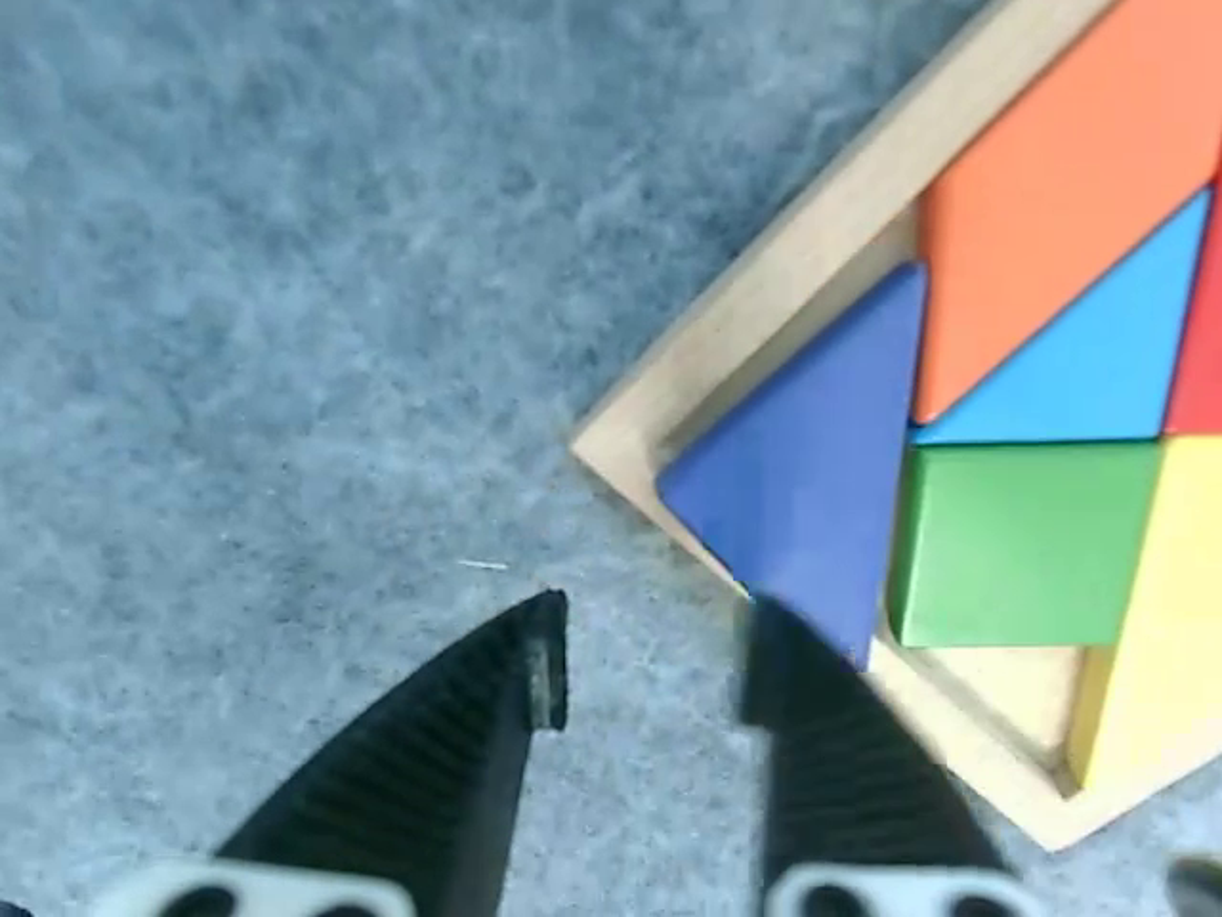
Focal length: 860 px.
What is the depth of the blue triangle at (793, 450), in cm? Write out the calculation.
Actual size: about 2.9 cm
Opposite edges: (702, 438), (901, 466)
Size in pixels = sqrt((901 - 702)^2 + (466 - 438)^2) = 201 px
Depth = focal length * actual size / size in pixels = 860 * 2.9 / 201 = 12.4 cm
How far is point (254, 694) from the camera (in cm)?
15.8
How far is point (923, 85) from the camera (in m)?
0.11
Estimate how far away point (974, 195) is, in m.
0.11
